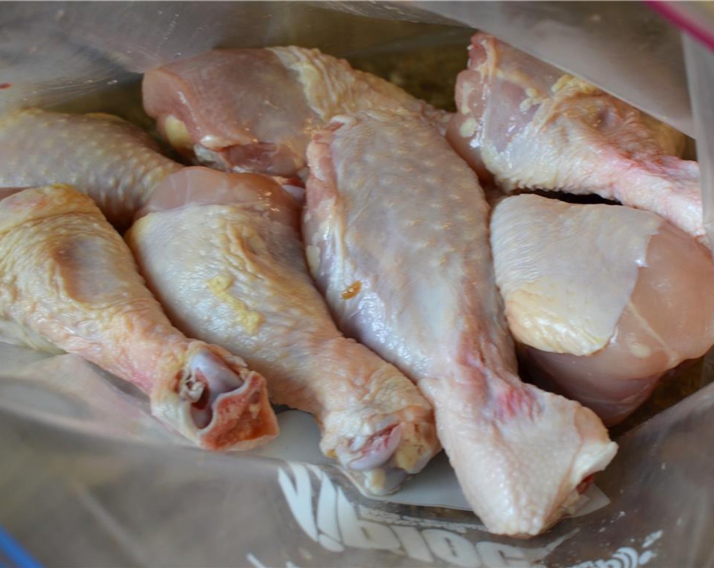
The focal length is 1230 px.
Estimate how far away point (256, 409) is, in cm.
32.2
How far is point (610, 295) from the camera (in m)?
0.33
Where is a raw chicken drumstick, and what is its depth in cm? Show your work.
Pixel: (440, 314)
Edge pixels: (335, 120), (555, 520)
Span in pixels = sqrt((555 - 335)^2 + (520 - 120)^2) = 457 px
Actual span: about 12.9 cm
Depth = focal length * actual span / span in pixels = 1230 * 12.9 / 457 = 34.7 cm
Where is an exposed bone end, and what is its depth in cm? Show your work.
Pixel: (217, 403)
Edge pixels: (163, 384), (277, 426)
Span in pixels = sqrt((277 - 163)^2 + (426 - 384)^2) = 121 px
Actual span: about 3.2 cm
Depth = focal length * actual span / span in pixels = 1230 * 3.2 / 121 = 32.5 cm
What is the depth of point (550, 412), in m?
0.32
